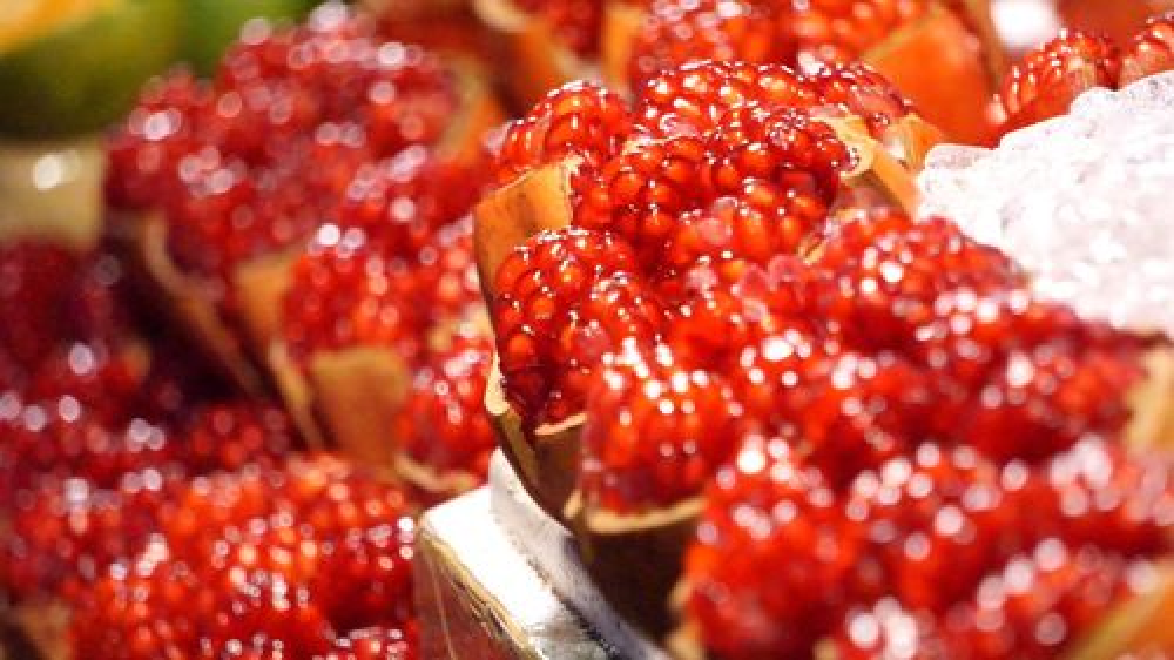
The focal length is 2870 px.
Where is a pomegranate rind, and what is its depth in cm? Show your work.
Pixel: (184, 297)
Endpoints: (120, 214), (257, 393)
Span in pixels = √((257 − 120)² + (393 − 214)²) = 225 px
Real span ≈ 5.0 cm
Distance = focal length × real span ÷ span in pixels = 2870 × 5.0 ÷ 225 = 63.8 cm
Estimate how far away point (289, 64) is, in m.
0.677
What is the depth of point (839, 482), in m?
0.409
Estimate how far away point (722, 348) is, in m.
0.423
